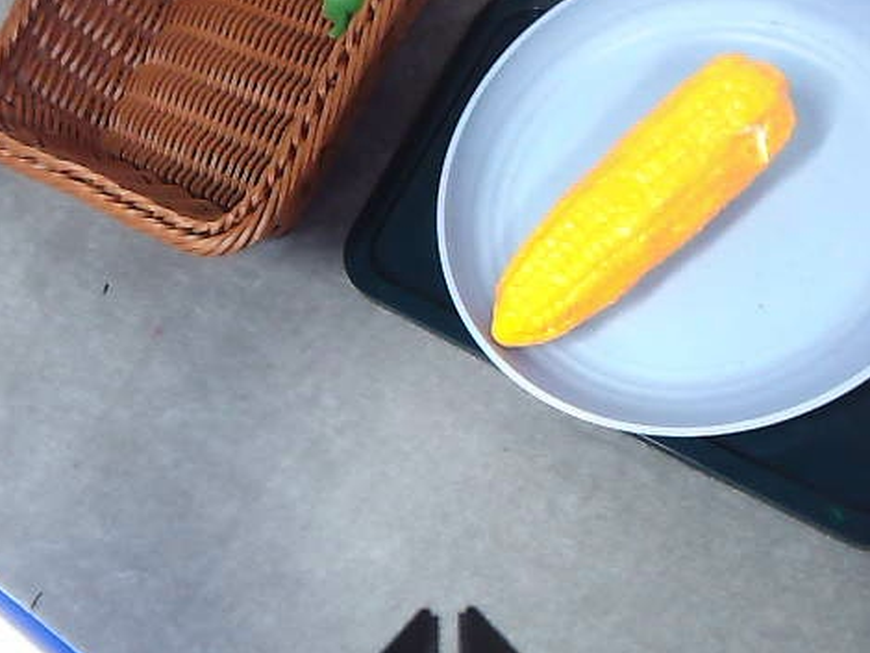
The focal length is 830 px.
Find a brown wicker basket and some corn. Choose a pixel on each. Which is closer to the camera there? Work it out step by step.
Brown wicker basket: at (189, 111), depth ≈ 41.8 cm
Corn: at (722, 124), depth ≈ 29.7 cm
Compare the depths: 29.7 < 41.8
Closer to the camera: corn
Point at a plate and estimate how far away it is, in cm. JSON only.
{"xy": [806, 287], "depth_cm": 32.1}
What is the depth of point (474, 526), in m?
0.343
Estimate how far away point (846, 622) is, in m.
0.296
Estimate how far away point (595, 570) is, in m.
0.325
